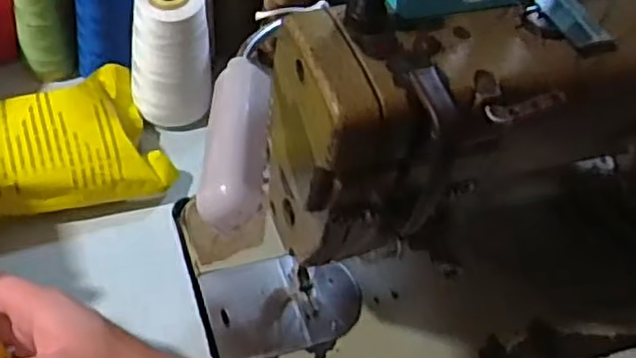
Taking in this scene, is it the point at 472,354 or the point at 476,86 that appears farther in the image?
the point at 472,354

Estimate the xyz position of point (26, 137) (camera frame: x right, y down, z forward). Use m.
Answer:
(-0.193, -0.027, 0.446)

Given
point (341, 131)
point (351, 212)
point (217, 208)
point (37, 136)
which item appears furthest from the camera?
point (37, 136)

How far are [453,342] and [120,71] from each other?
303 mm

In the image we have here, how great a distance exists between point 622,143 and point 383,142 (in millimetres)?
152

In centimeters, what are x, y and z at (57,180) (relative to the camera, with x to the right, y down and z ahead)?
(-17.1, 0.2, 44.6)

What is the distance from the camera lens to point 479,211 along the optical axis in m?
0.506

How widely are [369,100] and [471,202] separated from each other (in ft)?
0.822

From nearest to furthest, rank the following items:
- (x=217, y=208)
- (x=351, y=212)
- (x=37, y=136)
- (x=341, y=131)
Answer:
(x=217, y=208) → (x=341, y=131) → (x=351, y=212) → (x=37, y=136)

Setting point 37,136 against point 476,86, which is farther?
point 37,136

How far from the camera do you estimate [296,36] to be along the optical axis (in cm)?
29.4

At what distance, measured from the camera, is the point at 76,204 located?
0.454m

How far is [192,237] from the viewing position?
476mm

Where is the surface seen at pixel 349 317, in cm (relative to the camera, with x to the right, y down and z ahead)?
(1.8, 8.7, 46.0)

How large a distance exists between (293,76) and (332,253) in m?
0.101

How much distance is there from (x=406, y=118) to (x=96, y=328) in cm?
18.3

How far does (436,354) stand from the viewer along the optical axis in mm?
457

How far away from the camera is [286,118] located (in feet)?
1.058

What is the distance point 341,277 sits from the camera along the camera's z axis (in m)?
0.476

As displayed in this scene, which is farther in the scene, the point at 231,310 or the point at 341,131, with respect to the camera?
the point at 231,310

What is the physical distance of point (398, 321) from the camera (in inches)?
18.45

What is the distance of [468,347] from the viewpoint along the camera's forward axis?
464mm

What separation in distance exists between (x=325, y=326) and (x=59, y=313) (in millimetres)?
174
